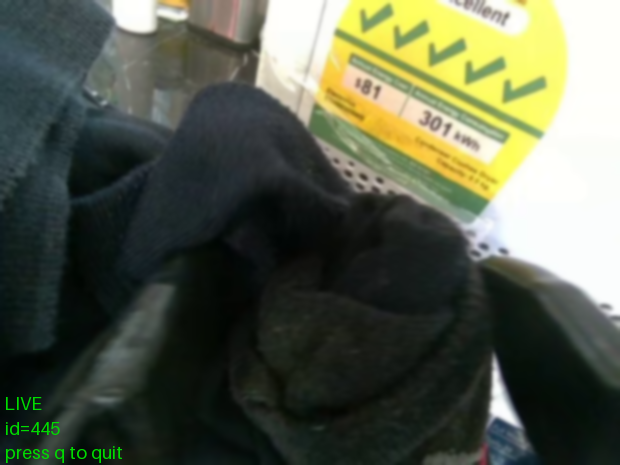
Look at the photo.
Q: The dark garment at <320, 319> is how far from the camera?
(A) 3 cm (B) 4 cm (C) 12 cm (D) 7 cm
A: D
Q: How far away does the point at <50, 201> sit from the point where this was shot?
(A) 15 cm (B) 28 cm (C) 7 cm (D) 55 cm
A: C
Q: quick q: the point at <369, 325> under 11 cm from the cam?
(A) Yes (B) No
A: A
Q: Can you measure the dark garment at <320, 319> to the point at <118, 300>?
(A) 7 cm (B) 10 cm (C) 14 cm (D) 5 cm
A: D
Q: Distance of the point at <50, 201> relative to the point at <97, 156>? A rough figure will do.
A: 3 cm
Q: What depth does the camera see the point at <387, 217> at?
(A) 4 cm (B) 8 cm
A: B
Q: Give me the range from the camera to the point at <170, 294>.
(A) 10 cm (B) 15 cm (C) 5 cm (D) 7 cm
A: D
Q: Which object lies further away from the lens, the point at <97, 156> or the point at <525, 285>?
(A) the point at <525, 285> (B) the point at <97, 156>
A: B
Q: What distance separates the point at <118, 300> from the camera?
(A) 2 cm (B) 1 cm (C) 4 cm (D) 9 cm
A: D
